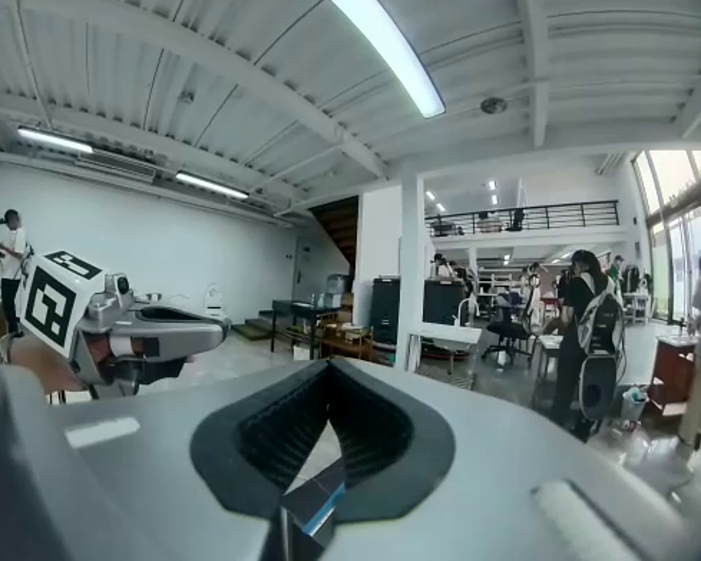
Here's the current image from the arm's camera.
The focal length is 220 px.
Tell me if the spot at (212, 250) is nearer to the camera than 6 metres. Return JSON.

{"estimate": true}

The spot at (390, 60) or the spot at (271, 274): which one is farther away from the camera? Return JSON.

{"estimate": "spot at (271, 274)"}

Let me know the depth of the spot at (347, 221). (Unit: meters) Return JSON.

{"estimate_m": 4.21}

